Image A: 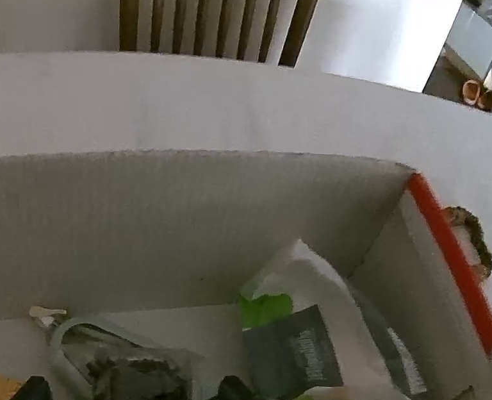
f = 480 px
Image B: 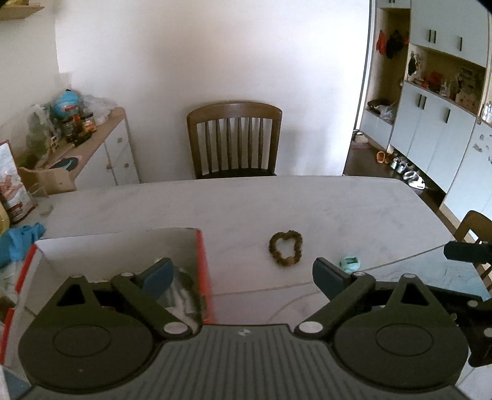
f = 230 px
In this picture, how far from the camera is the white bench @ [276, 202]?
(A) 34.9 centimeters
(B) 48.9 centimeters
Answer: B
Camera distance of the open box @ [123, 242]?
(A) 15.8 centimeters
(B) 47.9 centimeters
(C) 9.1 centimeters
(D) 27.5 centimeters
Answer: D
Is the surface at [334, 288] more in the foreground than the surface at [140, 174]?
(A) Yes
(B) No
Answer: A
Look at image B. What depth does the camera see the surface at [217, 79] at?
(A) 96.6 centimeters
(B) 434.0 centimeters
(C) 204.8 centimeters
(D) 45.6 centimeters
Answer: A
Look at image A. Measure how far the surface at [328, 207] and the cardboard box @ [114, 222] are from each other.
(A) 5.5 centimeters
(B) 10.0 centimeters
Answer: B
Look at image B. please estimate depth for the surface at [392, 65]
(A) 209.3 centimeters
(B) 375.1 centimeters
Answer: A
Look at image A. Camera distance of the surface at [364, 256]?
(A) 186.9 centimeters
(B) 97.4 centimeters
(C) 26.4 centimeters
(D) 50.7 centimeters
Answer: C
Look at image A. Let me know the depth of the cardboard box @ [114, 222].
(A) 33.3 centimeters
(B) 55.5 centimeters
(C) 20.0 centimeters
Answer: C
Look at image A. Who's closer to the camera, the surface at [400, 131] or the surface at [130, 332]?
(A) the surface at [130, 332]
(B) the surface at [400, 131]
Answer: A
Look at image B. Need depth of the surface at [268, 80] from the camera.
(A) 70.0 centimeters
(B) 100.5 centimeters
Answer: B
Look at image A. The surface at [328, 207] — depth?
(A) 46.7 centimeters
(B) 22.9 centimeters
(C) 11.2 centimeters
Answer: B
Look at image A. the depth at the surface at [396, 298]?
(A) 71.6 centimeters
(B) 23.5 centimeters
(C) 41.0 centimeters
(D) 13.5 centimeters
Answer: B
